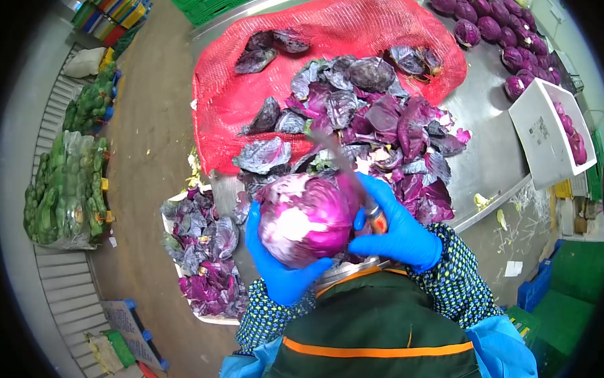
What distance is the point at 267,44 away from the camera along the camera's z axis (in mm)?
525

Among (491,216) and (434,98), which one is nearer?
(434,98)

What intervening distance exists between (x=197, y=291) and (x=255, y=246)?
725 mm

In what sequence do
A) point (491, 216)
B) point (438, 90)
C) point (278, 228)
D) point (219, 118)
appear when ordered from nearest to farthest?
point (278, 228)
point (438, 90)
point (219, 118)
point (491, 216)

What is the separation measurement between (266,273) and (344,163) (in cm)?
26.6

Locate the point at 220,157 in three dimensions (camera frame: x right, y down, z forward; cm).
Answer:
(-20.4, -7.8, 47.6)

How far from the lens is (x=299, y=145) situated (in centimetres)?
49.2

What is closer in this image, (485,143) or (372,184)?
(372,184)

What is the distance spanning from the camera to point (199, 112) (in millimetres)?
465

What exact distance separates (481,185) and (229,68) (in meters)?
0.819

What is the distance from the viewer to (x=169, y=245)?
0.683m

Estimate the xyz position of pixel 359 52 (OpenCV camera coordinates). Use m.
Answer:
(0.152, -0.368, 0.445)

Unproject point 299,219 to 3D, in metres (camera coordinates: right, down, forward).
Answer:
(-0.003, 0.031, 0.206)

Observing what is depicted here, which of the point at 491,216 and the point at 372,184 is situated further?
the point at 491,216

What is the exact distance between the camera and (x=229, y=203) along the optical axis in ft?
1.803

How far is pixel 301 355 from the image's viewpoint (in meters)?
0.167

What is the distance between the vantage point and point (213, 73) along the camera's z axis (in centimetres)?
47.7

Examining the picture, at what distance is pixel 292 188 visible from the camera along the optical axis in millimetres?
212

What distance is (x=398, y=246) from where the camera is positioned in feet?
0.657

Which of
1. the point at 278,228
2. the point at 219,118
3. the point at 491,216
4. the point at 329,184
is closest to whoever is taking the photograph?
the point at 278,228

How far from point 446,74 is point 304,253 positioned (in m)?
0.555

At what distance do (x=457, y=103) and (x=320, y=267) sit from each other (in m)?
0.628

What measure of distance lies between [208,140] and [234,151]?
73 millimetres
